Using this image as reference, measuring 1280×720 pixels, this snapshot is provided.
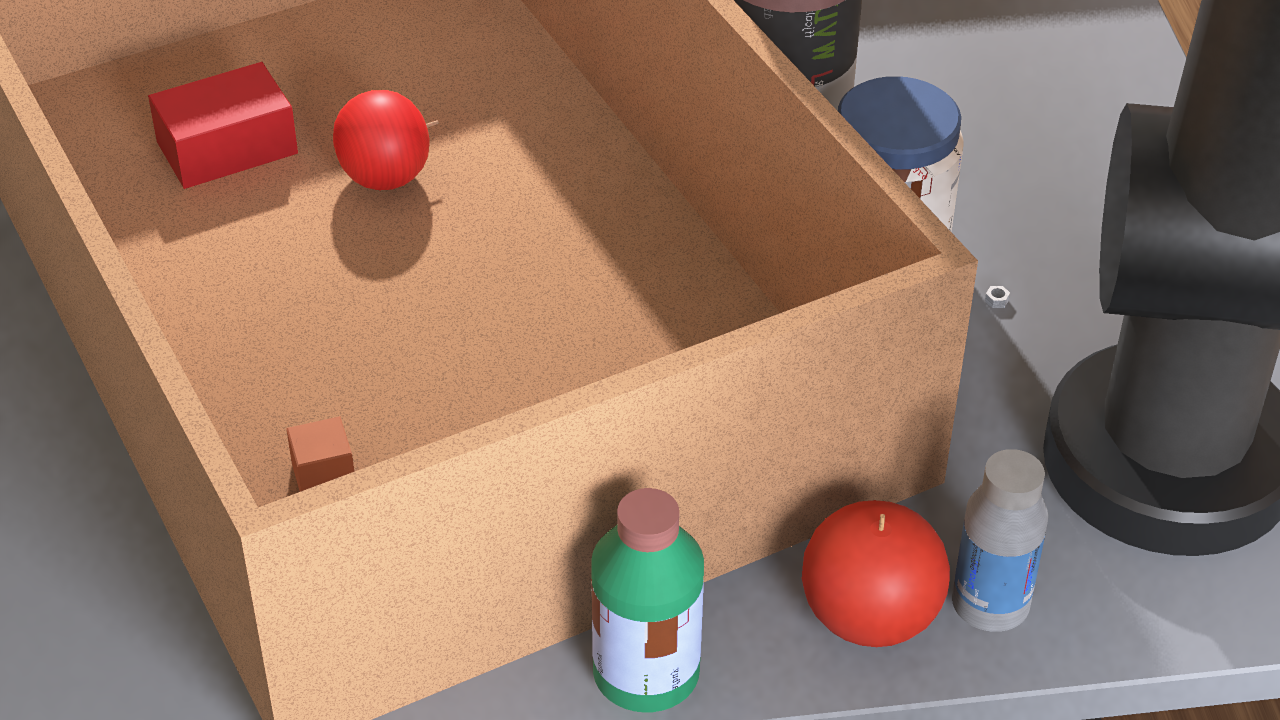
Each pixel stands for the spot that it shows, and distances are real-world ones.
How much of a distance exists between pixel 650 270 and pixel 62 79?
439 mm

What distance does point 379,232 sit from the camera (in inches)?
55.63

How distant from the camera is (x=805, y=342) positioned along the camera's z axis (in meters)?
1.12

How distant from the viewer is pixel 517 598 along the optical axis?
1.15m

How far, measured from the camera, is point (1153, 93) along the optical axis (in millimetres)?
1522

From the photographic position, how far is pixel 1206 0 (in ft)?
3.37

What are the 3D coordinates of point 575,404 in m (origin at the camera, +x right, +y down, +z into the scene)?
(-0.031, 0.021, 1.076)

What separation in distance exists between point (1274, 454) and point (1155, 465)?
0.07 metres

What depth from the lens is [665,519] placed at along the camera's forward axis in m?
1.08

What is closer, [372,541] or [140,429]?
[372,541]

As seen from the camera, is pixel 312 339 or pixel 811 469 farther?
pixel 312 339

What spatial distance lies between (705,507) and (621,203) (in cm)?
31.8

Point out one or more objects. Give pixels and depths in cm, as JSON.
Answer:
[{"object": "block", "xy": [319, 452], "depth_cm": 123.8}, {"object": "box", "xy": [223, 124], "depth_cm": 142.5}]

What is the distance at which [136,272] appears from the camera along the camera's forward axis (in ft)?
4.54

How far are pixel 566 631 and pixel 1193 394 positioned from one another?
0.35 m

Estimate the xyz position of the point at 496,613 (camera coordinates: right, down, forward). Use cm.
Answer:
(-7.3, 12.9, 114.6)

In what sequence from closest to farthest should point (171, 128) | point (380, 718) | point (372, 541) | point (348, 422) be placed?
point (372, 541), point (380, 718), point (348, 422), point (171, 128)

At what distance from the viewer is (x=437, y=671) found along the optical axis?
1153 millimetres
